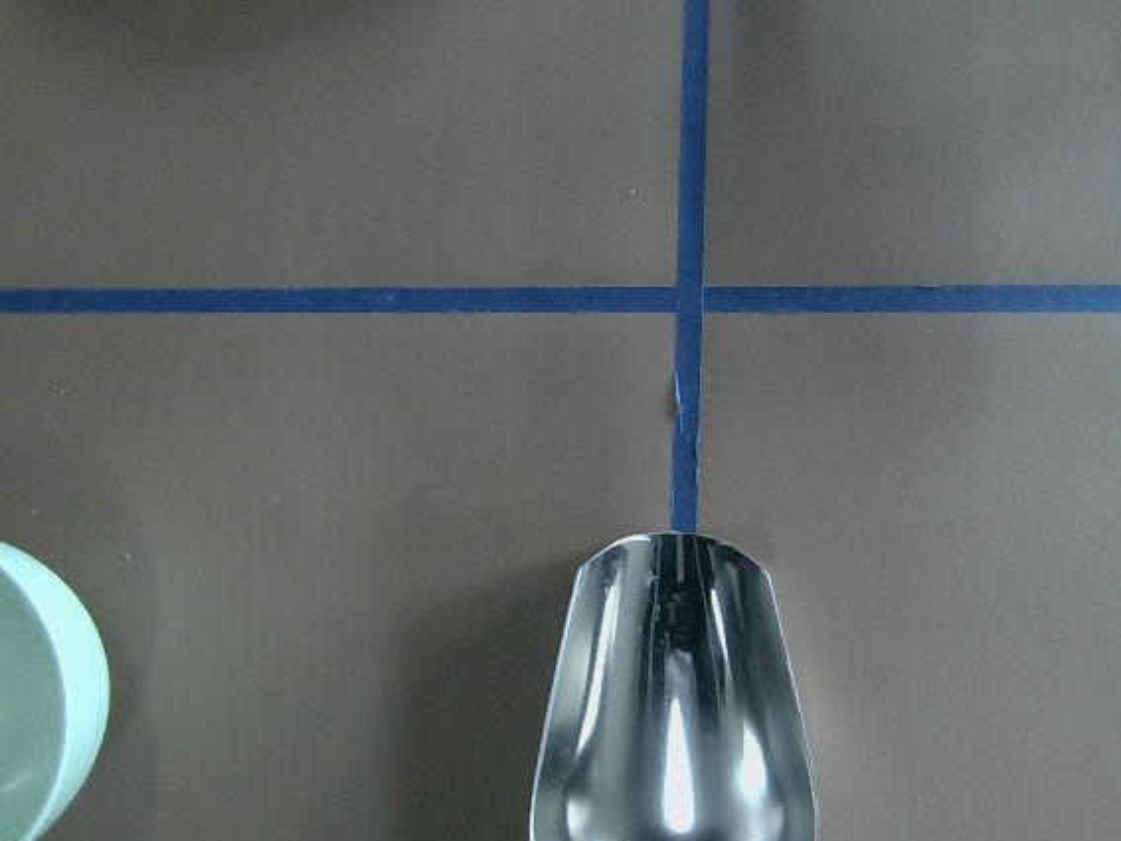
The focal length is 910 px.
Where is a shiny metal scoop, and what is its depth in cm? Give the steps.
Location: (675, 810)
Endpoints: (542, 741), (805, 741)
Span in pixels = 805 - 542 = 263 px
Real span: about 9.5 cm
Depth = focal length * real span / span in pixels = 910 * 9.5 / 263 = 32.9 cm
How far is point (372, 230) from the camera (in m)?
0.365
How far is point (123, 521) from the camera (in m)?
0.375
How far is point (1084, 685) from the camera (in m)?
0.337
